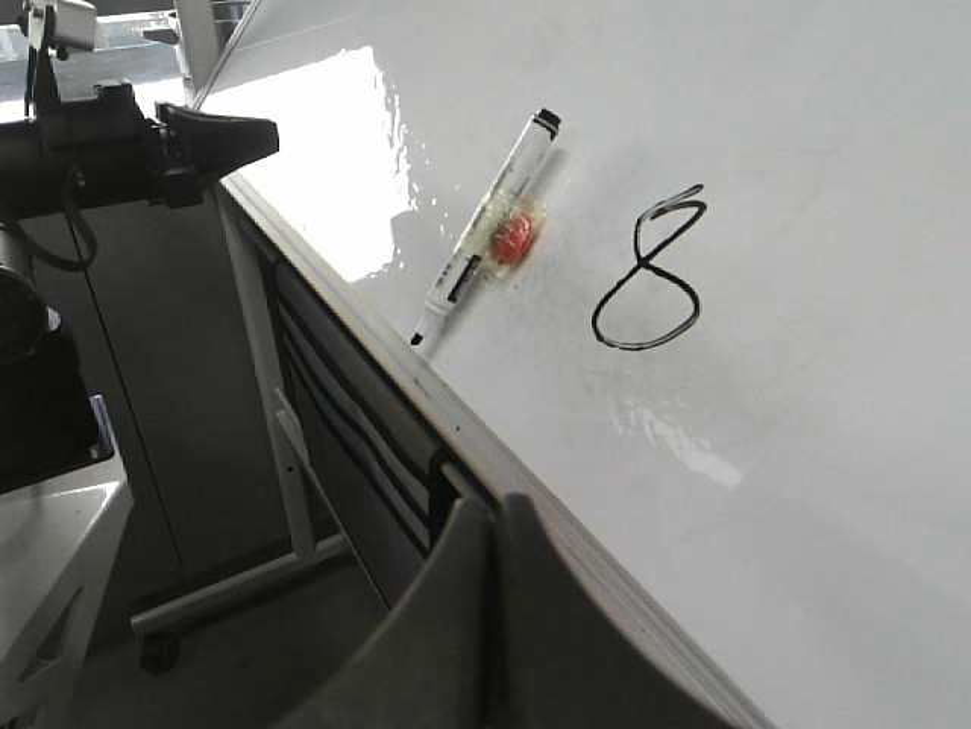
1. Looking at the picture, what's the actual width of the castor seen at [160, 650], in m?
I'd put it at 0.066 metres.
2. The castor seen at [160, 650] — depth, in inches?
About 51.8 inches from the camera.
